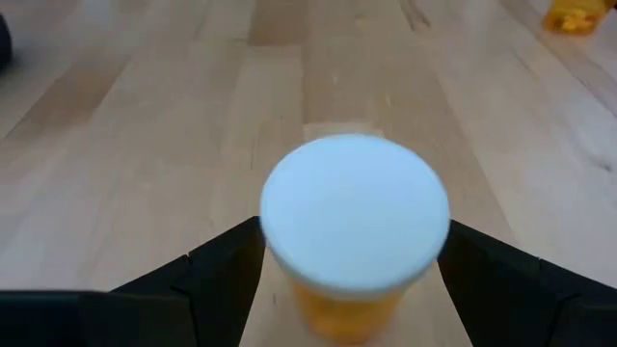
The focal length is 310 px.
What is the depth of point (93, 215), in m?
0.153
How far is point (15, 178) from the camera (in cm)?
17.0
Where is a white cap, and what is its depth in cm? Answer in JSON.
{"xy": [357, 211], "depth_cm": 7.2}
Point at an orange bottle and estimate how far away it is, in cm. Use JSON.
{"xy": [575, 15], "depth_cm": 24.1}
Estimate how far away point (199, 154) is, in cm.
17.7
